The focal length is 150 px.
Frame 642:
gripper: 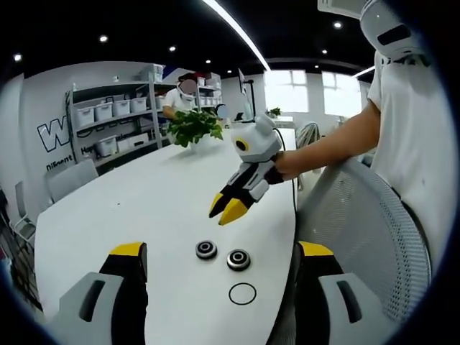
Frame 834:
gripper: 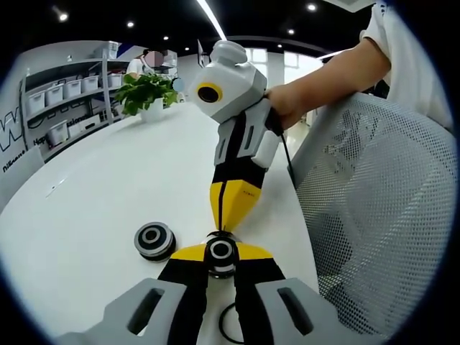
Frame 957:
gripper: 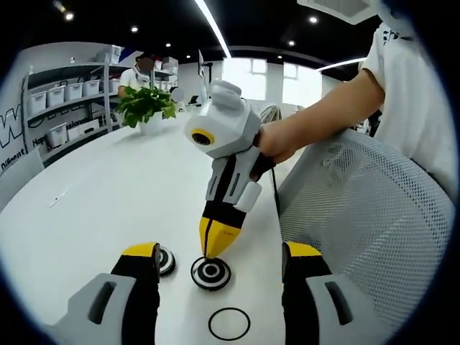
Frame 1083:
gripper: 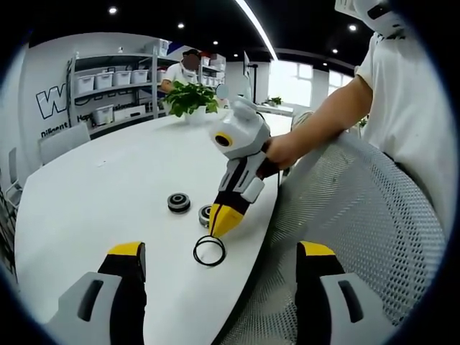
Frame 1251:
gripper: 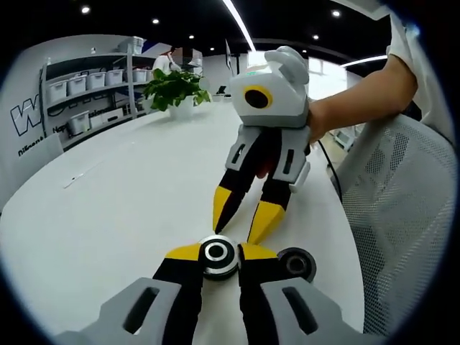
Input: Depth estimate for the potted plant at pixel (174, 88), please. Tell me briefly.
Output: The depth is 0.64 meters.
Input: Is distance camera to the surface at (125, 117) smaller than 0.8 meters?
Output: No
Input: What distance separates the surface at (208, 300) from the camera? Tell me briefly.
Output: Approximately 0.09 meters.
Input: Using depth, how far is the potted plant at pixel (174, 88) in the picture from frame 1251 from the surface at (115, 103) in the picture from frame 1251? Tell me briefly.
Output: Straight line: 2.30 meters.
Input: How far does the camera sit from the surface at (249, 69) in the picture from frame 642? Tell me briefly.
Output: Close to 4.83 meters.
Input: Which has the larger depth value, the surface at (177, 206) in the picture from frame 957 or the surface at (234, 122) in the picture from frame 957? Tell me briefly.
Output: The surface at (177, 206) in the picture from frame 957 is further away.
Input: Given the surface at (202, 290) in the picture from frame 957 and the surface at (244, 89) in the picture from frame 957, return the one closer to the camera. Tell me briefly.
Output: The surface at (202, 290) in the picture from frame 957 is the nearer one.
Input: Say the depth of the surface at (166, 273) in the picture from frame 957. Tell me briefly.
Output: Somewhere near 0.15 meters.
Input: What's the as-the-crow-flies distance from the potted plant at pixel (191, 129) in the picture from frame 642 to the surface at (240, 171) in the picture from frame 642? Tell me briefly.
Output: About 0.70 meters apart.
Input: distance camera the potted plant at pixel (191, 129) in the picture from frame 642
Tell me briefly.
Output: About 0.89 meters.
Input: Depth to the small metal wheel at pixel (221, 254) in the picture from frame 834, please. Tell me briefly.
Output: Around 0.12 meters.
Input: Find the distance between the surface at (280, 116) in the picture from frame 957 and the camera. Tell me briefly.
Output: 1.06 meters or so.
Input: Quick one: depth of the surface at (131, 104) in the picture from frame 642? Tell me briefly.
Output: About 1.87 meters from the camera.
